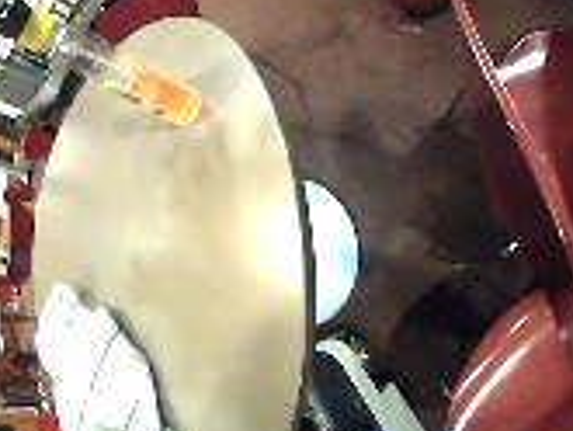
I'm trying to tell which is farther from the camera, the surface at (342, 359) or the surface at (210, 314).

The surface at (342, 359) lies farther out.

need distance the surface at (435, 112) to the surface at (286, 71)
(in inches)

Looks like 29.1 inches.

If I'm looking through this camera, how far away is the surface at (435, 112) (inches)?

Depth: 32.5 inches.

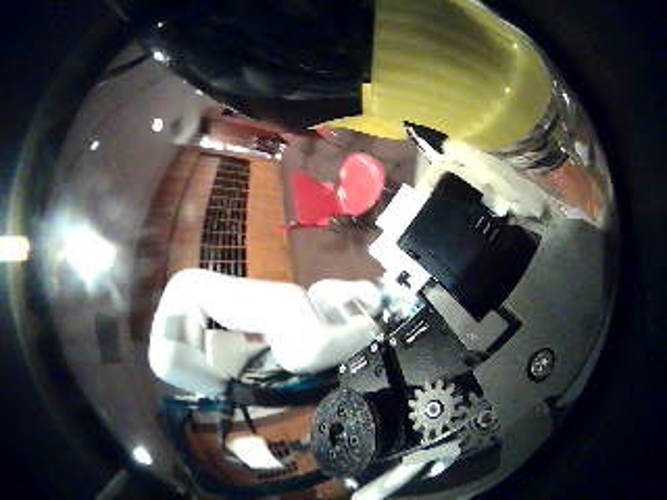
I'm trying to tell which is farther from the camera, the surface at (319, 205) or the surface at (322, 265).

The surface at (322, 265) lies farther out.

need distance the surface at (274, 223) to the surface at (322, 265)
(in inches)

Looks like 63.7 inches.

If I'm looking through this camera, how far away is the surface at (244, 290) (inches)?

Depth: 8.1 inches.

